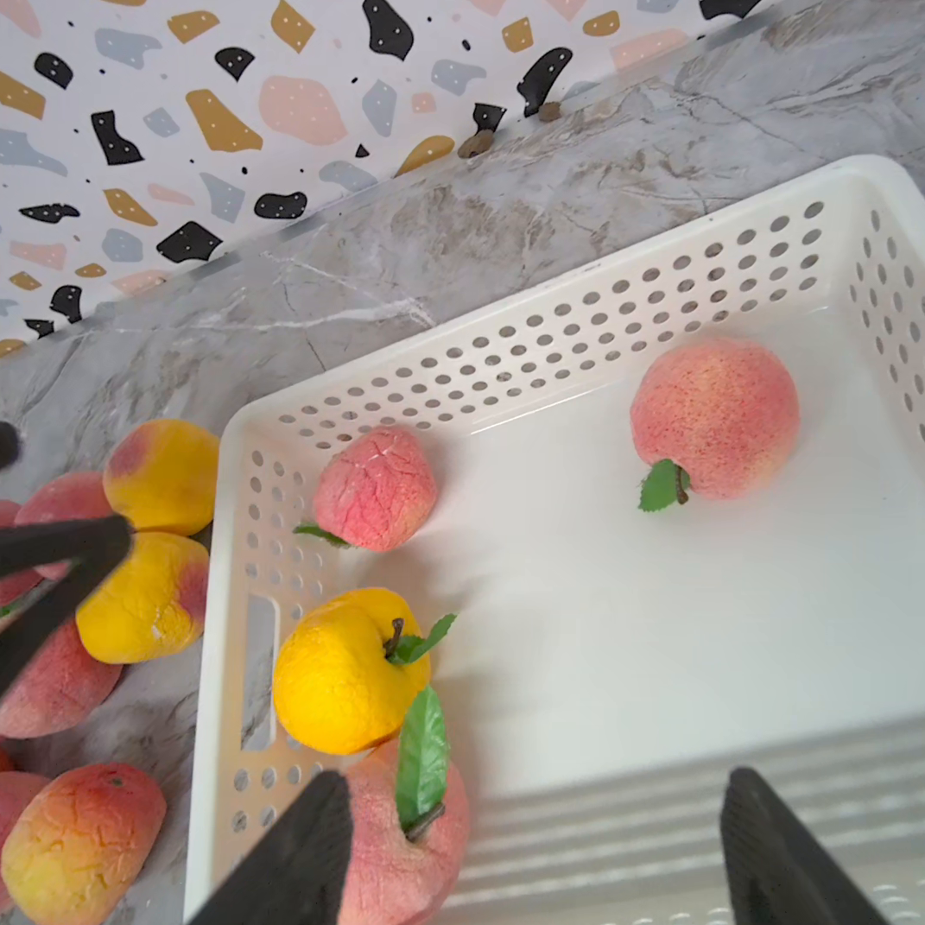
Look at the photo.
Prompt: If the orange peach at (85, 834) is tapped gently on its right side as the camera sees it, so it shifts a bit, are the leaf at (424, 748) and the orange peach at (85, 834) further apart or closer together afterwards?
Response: Further apart

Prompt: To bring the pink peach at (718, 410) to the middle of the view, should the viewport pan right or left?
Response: Right

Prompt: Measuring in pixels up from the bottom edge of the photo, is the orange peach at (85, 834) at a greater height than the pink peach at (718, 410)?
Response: No

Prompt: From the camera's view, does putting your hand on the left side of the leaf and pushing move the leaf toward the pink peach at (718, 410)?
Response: Yes

